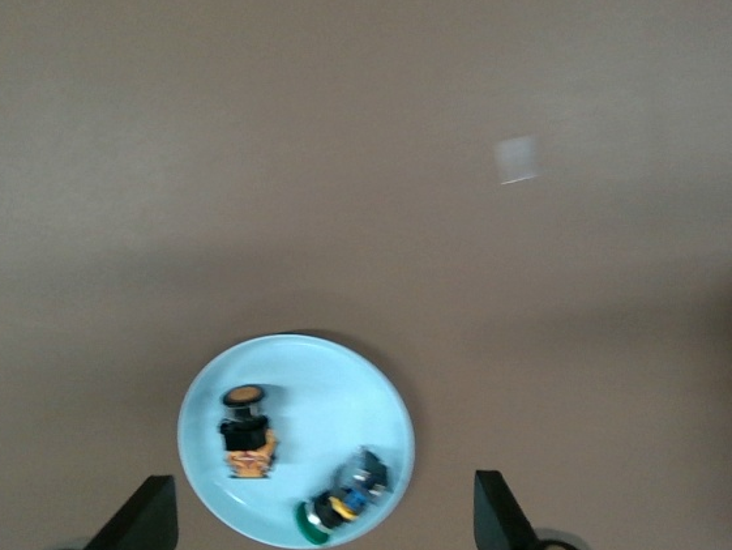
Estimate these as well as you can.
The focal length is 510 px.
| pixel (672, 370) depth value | 38.5 cm |
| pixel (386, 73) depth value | 36.1 cm |
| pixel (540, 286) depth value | 38.0 cm |
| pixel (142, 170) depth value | 38.1 cm |
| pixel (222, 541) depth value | 43.2 cm |
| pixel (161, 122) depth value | 37.4 cm |
